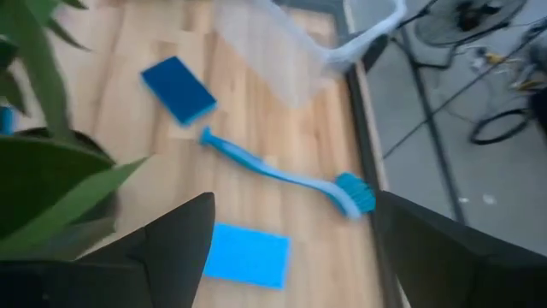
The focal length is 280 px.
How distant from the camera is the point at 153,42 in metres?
0.447

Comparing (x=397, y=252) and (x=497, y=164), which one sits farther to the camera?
(x=497, y=164)

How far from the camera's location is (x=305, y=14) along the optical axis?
0.544 meters

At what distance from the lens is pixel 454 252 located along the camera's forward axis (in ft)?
0.218

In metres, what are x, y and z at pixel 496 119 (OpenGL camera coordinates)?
(1.349, 0.217, -1.642)

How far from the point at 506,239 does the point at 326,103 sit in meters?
1.594

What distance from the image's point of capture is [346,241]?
1.262ft

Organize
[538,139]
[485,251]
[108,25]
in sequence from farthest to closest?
[538,139] > [108,25] > [485,251]

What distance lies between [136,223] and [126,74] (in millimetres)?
227

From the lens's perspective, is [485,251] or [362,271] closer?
[485,251]

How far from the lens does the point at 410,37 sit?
1902 millimetres

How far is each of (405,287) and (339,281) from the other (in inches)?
11.99

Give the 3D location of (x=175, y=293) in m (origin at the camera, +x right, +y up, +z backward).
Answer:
(-0.025, -0.036, -0.071)

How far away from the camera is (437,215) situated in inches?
3.20

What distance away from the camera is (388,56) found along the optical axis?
178.9 centimetres

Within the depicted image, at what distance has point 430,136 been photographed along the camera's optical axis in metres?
1.610

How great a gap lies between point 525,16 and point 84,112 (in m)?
3.290

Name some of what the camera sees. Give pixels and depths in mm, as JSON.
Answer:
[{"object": "dish brush", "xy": [280, 174], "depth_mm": 384}]
